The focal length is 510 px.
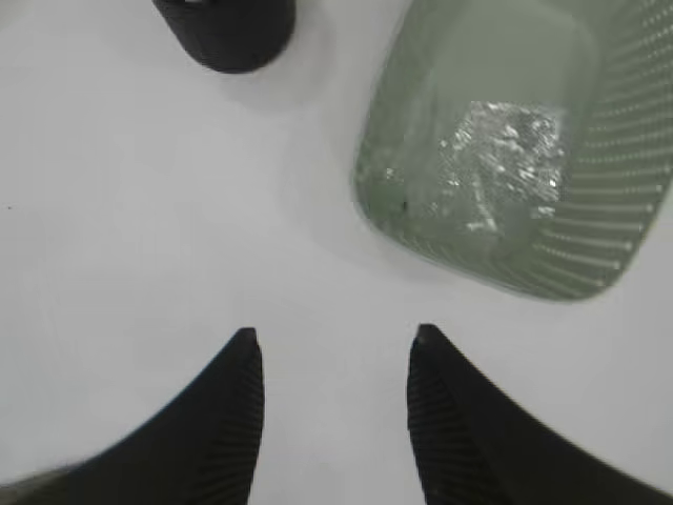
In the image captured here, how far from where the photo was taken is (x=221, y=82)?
0.34 metres

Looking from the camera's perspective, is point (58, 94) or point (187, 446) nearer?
point (187, 446)

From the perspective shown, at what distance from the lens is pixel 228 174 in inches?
13.39

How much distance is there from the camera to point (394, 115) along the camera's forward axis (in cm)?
30.3

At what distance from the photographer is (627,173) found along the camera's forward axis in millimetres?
296

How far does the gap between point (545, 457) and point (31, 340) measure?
345 mm

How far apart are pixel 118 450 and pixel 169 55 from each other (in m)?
0.32

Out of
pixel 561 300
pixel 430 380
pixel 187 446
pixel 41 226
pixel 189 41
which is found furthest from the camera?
pixel 41 226

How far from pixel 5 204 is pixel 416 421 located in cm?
32.3

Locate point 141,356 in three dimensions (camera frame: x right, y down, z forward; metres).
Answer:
(-0.127, 0.079, 0.333)

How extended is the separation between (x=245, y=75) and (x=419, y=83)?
11.5cm

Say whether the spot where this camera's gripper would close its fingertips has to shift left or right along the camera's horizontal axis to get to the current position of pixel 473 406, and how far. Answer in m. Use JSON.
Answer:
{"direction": "right", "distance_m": 0.023}

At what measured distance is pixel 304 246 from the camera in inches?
13.44

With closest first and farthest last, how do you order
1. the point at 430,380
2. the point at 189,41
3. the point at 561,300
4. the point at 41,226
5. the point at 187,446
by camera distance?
1. the point at 187,446
2. the point at 430,380
3. the point at 561,300
4. the point at 189,41
5. the point at 41,226

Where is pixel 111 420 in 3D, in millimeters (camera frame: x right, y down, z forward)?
(-144, 119, 331)

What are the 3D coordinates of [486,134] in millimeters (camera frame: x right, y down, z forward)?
(94, -63, 330)

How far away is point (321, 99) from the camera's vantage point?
345 mm

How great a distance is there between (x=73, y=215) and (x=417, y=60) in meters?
0.24

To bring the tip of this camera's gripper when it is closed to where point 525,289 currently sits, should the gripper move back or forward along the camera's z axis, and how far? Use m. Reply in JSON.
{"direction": "forward", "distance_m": 0.149}

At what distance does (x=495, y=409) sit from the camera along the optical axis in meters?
0.08

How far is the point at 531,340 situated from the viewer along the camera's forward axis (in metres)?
0.35

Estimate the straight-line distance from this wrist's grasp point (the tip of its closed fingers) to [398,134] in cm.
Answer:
21.6

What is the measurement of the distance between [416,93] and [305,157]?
0.276 feet

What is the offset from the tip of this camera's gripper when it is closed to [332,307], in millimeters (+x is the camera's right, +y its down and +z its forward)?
(-3, 24, 220)

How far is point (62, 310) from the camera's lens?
332mm
